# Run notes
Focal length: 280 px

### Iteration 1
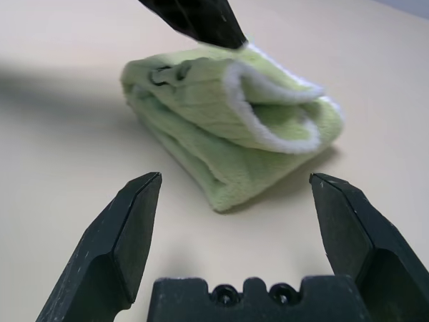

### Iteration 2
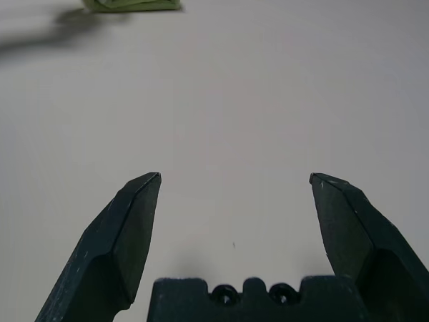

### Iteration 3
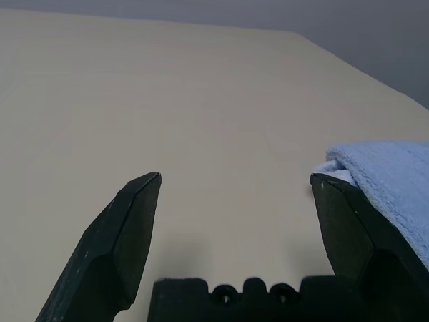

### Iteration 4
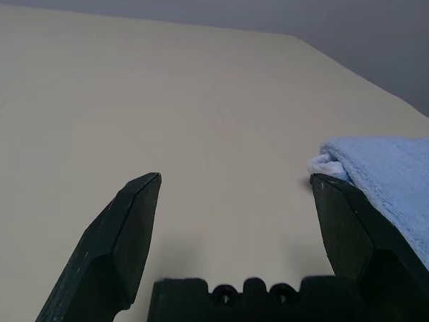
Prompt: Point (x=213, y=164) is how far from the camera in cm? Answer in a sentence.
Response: From where the picture was taken, point (x=213, y=164) is about 23.0 cm away.

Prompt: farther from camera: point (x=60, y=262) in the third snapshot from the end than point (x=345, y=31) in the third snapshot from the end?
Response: No.

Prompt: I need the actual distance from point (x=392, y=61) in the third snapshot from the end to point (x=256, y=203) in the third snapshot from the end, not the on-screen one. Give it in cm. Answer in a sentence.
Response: The vector from point (x=392, y=61) in the third snapshot from the end to point (x=256, y=203) in the third snapshot from the end has a length of 38.8 cm.

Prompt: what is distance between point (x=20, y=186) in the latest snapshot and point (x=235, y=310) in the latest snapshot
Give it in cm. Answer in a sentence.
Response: The 3D distance between point (x=20, y=186) in the latest snapshot and point (x=235, y=310) in the latest snapshot comes to 17.6 cm.

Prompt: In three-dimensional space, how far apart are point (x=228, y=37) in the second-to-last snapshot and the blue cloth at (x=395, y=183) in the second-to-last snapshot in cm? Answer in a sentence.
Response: The straight-line distance between point (x=228, y=37) in the second-to-last snapshot and the blue cloth at (x=395, y=183) in the second-to-last snapshot is 66.4 cm.

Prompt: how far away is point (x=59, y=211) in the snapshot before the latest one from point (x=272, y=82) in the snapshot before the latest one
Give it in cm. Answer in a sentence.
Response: The 3D distance between point (x=272, y=82) in the snapshot before the latest one and point (x=59, y=211) in the snapshot before the latest one comes to 36.0 cm.

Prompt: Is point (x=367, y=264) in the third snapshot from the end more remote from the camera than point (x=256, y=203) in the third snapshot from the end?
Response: No.

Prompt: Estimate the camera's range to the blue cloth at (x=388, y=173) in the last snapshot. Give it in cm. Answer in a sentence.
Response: From the look of it, the blue cloth at (x=388, y=173) in the last snapshot is 16.6 cm from the camera.

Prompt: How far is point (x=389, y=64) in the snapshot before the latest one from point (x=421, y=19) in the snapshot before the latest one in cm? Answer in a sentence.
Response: Point (x=389, y=64) in the snapshot before the latest one and point (x=421, y=19) in the snapshot before the latest one sit about 14.0 cm from each other.

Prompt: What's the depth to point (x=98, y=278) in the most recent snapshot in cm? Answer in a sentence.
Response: The camera sees point (x=98, y=278) in the most recent snapshot at a depth of 7.8 cm.

